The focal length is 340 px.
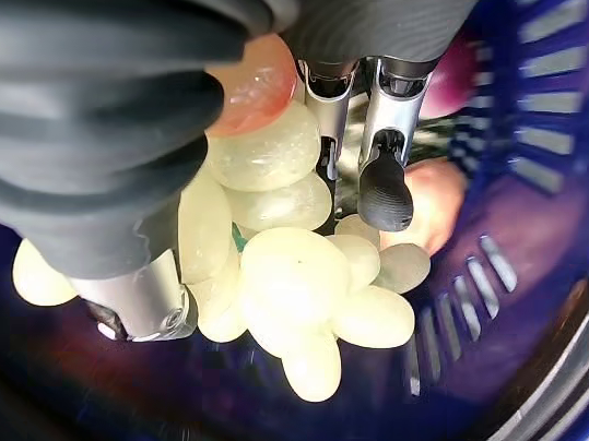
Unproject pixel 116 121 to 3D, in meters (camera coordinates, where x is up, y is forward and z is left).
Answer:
(0.013, 0.047, 0.023)

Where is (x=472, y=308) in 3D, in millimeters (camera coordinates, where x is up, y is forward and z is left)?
(-50, 194, -100)

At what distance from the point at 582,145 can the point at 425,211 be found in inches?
5.14

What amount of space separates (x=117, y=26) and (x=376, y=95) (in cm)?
9.4

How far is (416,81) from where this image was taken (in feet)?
0.38

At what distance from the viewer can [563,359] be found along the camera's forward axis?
0.361 feet

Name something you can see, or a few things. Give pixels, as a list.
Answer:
- blue basket (568,296)
- green grapes (285,263)

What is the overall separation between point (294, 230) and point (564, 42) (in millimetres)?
133

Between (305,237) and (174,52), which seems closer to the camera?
(174,52)

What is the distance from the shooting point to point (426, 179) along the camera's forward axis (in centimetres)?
26.5

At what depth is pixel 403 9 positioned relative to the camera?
7.9cm

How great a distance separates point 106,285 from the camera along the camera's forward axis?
0.215 ft

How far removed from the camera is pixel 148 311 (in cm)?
7.5

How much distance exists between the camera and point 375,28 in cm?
8.5

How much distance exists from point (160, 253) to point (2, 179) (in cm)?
2.7

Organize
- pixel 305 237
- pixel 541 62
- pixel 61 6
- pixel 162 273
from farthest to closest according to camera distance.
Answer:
pixel 541 62
pixel 305 237
pixel 162 273
pixel 61 6

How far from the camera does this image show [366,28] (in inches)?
3.34
